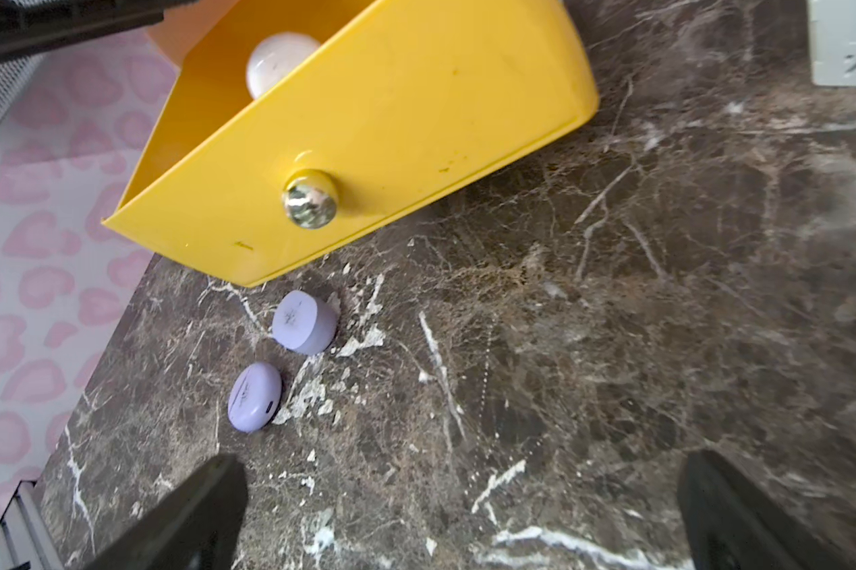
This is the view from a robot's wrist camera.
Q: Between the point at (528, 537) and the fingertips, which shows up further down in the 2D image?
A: The point at (528, 537).
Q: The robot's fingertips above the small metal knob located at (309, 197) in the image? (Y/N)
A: N.
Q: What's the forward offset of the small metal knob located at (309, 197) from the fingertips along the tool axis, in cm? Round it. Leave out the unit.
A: 10
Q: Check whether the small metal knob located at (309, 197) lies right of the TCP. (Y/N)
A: N.
